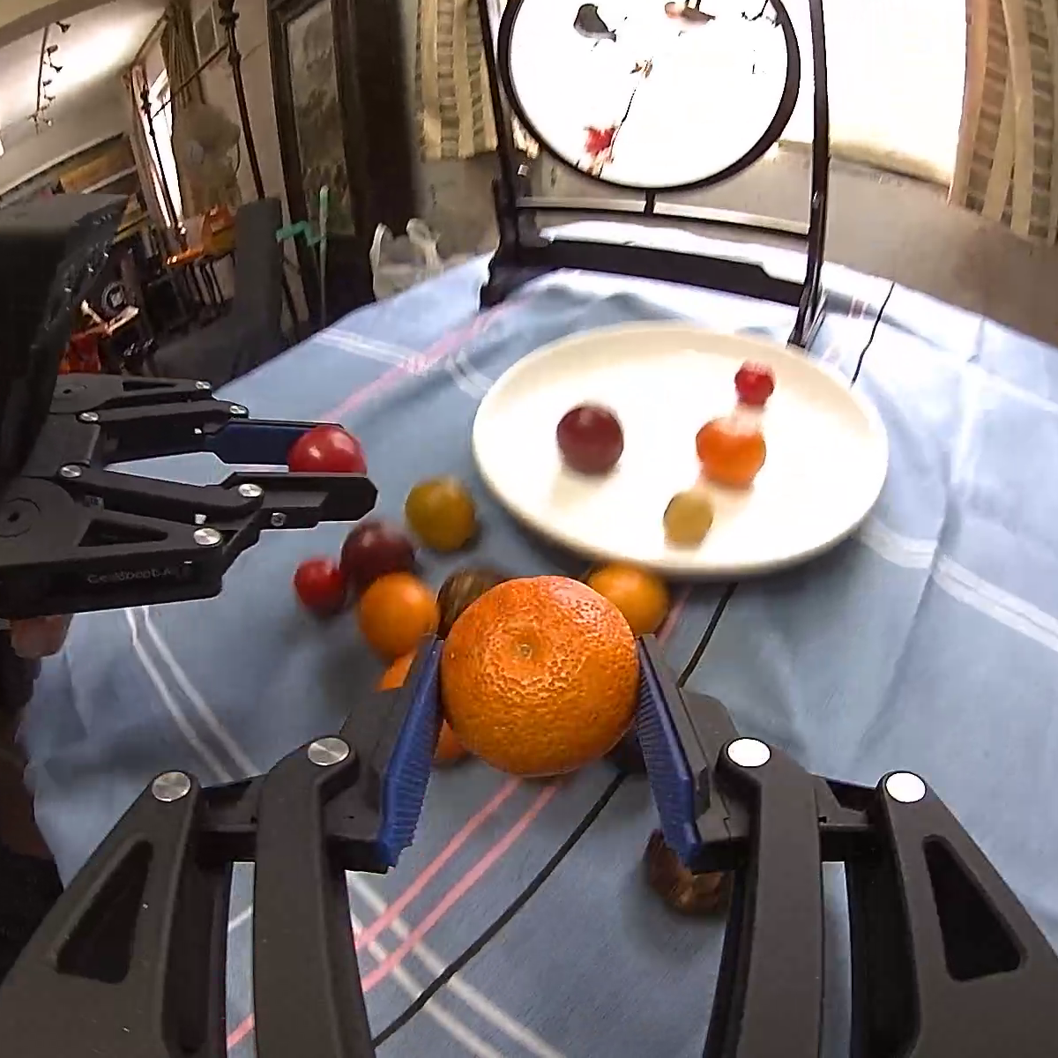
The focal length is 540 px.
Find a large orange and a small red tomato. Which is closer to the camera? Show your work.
Large orange: pixel (539, 677), depth ≈ 10.1 cm
Small red tomato: pixel (318, 582), depth ≈ 26.0 cm
Comparison: 10.1 < 26.0
Closer: large orange
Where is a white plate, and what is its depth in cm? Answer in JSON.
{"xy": [666, 375], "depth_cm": 39.9}
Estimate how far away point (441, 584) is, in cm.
28.0
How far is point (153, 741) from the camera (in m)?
0.204
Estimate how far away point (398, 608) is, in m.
0.231
